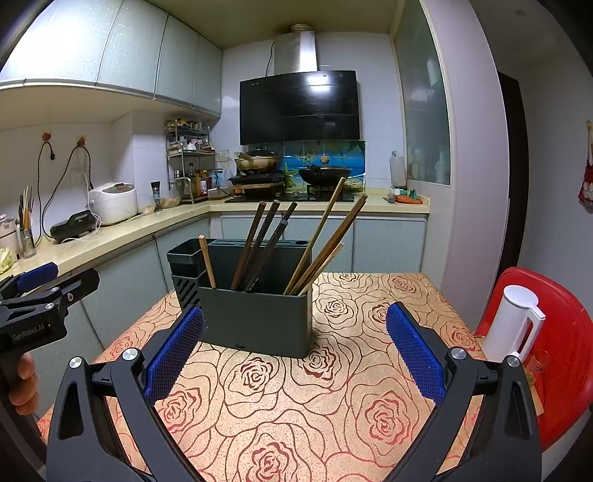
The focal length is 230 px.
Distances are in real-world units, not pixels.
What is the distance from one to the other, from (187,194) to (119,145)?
0.594 metres

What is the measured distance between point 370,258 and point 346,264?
132mm

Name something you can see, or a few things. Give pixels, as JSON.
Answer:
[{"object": "white kettle", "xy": [513, 323]}, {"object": "red tray", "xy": [563, 356]}]

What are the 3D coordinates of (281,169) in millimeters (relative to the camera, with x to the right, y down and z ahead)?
(-94, -552, 1646)

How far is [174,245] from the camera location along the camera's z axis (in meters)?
0.979

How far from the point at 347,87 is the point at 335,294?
1423mm

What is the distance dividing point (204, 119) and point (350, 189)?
49.63 inches

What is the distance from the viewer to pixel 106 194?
817mm

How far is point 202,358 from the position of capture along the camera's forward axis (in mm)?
307

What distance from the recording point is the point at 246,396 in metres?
0.244

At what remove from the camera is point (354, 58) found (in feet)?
4.129

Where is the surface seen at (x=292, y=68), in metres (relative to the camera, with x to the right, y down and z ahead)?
(-0.017, -1.281, 1.310)

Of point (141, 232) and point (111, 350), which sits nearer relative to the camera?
point (111, 350)

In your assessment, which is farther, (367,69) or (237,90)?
(237,90)

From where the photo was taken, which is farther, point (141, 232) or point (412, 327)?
point (141, 232)

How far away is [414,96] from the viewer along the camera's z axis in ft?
3.397

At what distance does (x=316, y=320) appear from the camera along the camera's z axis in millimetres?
407

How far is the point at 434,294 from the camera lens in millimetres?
450
